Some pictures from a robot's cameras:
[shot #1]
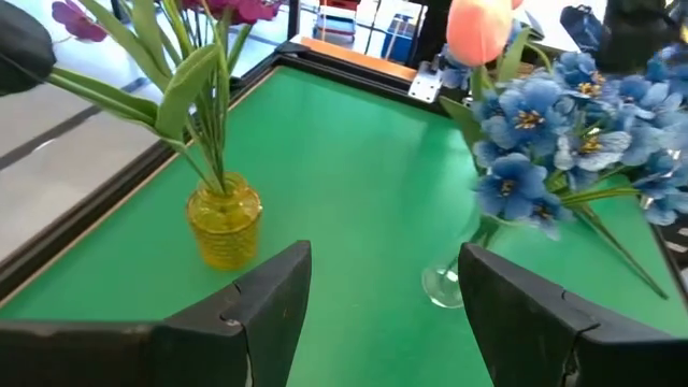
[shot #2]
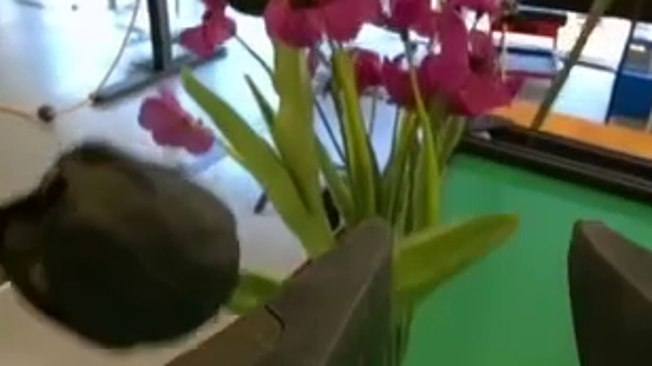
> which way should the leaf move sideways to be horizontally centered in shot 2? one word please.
Left.
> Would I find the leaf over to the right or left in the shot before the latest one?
Left.
